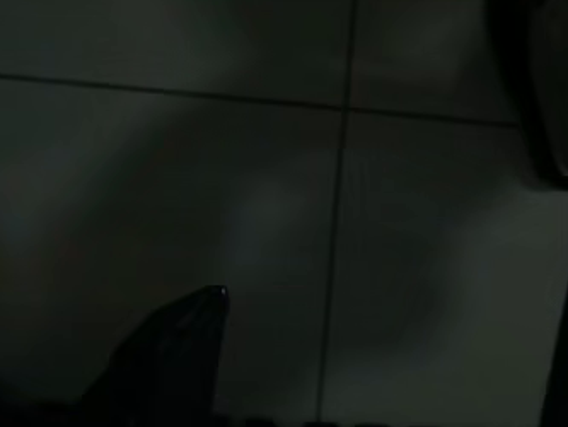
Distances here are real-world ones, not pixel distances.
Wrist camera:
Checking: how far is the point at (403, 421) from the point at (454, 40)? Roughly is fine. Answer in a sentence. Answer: The distance from the point at (403, 421) to the point at (454, 40) is 357mm.
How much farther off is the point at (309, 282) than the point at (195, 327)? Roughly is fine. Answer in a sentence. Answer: The camera's distance to the point at (309, 282) is greater than its distance to the point at (195, 327) by 506mm.
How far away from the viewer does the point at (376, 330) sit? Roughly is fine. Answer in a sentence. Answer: The camera's distance to the point at (376, 330) comes out to 619mm.
